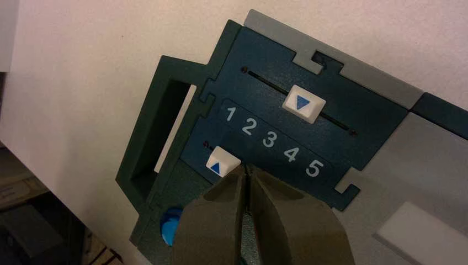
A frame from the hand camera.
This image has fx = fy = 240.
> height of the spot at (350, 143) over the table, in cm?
8.6 cm.
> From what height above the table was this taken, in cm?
22.2 cm.
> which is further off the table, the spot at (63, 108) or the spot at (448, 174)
The spot at (448, 174).
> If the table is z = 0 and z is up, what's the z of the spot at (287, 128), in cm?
8.6 cm.
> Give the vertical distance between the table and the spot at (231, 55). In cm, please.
8.7 cm.
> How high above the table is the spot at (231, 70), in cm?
8.7 cm.
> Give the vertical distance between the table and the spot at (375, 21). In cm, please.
0.0 cm.
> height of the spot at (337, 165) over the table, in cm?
8.6 cm.
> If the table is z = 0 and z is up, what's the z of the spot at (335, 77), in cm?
8.6 cm.
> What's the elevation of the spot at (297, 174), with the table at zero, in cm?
8.6 cm.
